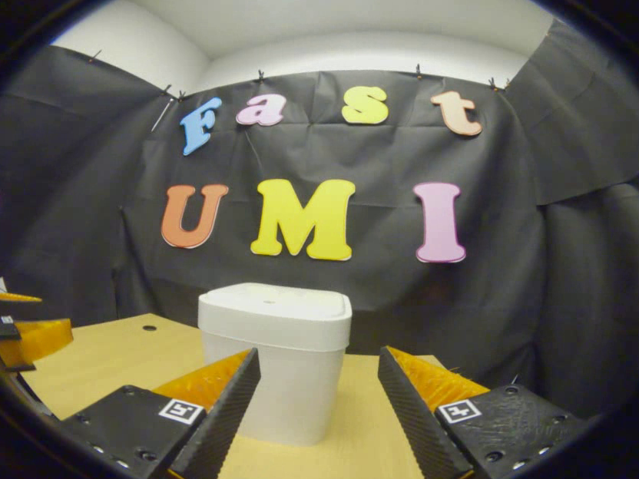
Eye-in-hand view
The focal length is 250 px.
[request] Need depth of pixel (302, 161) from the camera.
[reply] 875 mm.
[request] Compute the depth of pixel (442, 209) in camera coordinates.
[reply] 734 mm.
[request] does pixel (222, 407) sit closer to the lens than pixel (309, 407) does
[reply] Yes.
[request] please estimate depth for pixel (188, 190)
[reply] 921 mm.
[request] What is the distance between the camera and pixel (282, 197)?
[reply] 855 mm.
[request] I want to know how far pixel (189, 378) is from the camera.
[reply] 92 mm.
